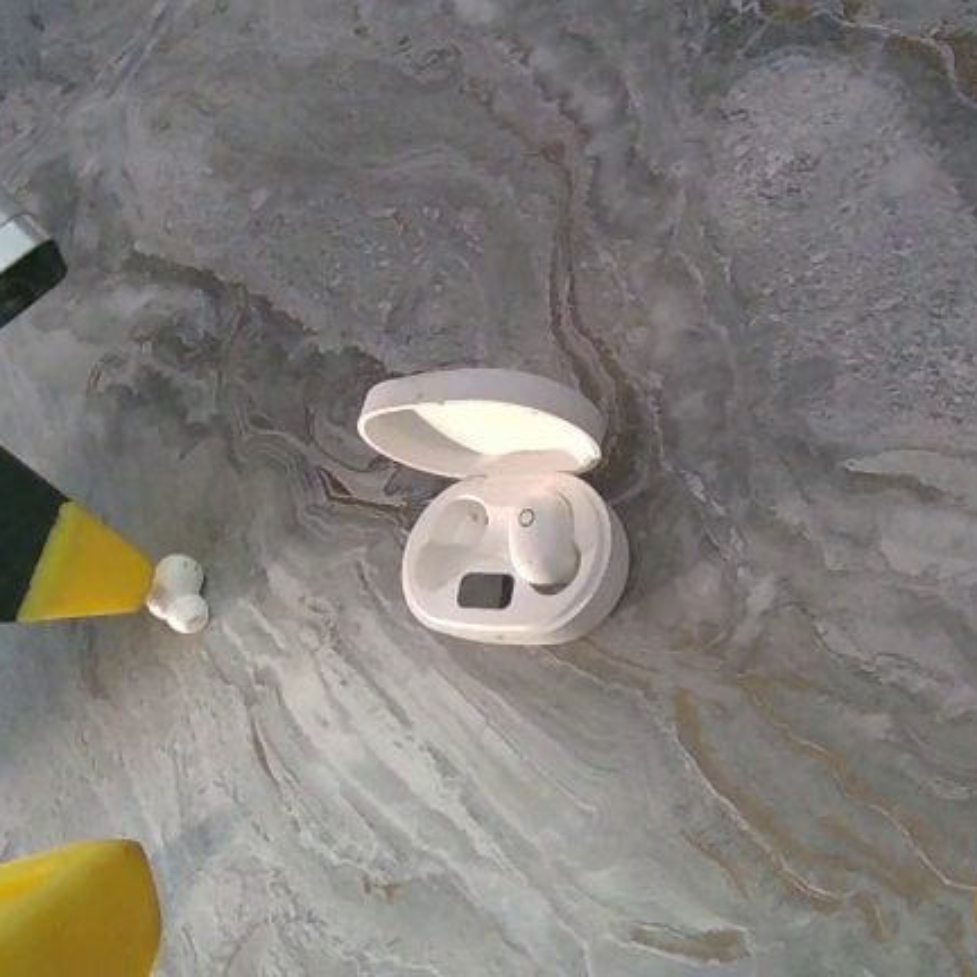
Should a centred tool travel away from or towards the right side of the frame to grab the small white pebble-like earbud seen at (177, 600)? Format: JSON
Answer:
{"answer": "away from"}
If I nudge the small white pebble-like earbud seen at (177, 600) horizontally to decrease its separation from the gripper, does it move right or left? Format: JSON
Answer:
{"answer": "right"}
